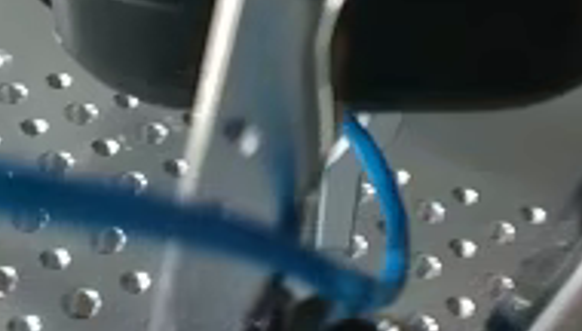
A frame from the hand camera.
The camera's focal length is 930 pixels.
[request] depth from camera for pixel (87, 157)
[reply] about 24.4 cm
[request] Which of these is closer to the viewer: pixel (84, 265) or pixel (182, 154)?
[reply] pixel (84, 265)
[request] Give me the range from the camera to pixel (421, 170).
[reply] about 27.1 cm
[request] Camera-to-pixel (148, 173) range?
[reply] about 24.6 cm
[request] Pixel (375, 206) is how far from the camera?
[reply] about 25.4 cm
